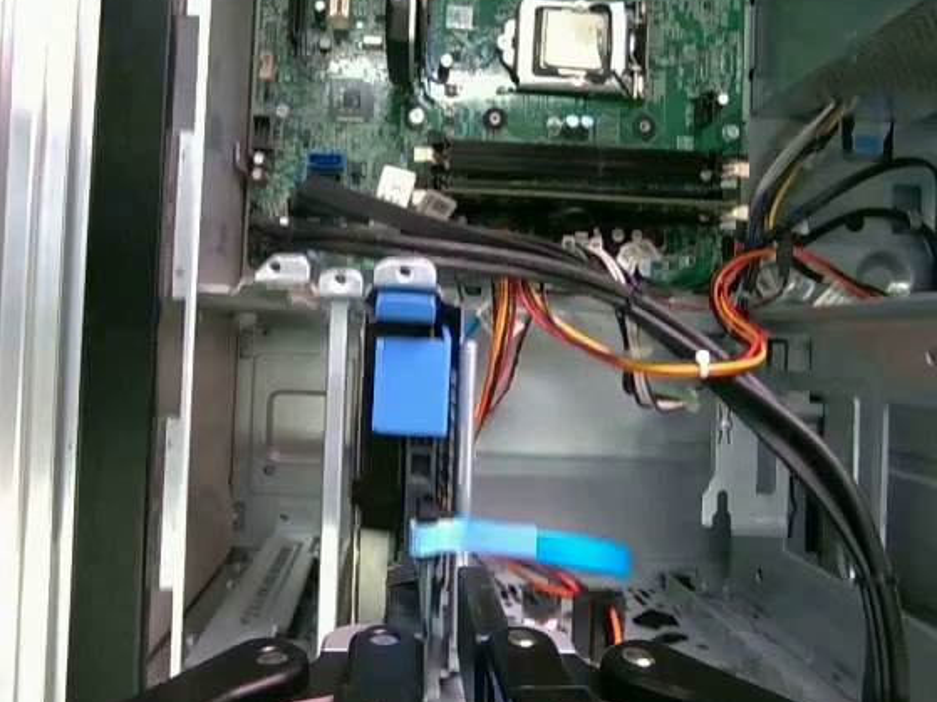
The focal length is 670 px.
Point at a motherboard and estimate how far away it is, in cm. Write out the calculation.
Pixel: (528, 76)
Opposite edges: (253, 80), (746, 80)
Size in the image = 746 - 253 = 493 px
Physical size ~ 24.8 cm
Depth = focal length * physical size / size in the image = 670 * 24.8 / 493 = 33.7 cm
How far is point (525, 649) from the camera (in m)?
0.107
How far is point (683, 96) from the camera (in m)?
0.331
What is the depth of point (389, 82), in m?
0.329
